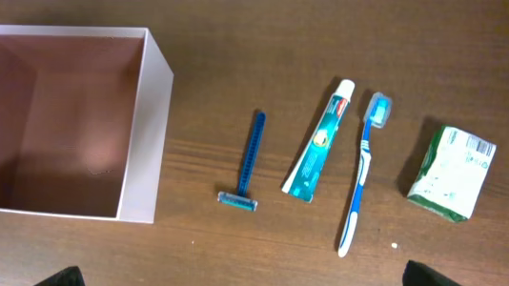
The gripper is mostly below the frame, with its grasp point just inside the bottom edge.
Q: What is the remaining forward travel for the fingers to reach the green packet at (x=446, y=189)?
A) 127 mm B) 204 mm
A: B
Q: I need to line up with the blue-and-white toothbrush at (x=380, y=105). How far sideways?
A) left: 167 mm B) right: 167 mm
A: B
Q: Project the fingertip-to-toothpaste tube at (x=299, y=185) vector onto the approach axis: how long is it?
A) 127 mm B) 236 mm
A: B
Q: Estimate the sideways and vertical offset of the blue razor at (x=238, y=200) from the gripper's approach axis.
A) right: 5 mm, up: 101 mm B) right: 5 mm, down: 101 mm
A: B
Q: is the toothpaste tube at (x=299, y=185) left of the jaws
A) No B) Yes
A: A
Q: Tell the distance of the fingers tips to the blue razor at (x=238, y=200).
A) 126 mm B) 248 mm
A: B
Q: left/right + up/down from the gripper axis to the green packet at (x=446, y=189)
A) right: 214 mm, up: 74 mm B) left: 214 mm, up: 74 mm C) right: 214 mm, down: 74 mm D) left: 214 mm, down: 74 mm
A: C
